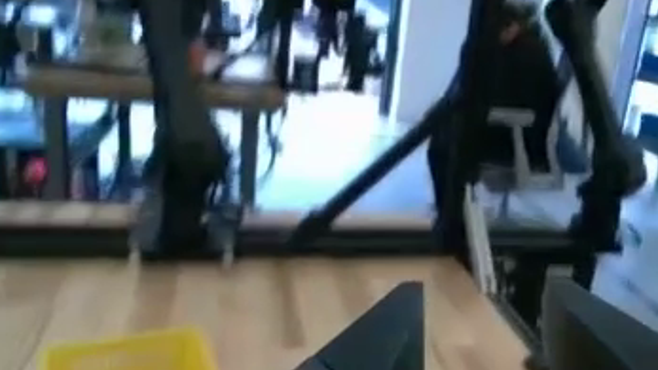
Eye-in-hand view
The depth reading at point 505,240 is 88.4 centimetres.
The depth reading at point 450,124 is 82.8 centimetres.
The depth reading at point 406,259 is 85.1 centimetres.
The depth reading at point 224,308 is 69.1 centimetres.
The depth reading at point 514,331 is 67.0 centimetres.
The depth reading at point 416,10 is 408.6 centimetres.
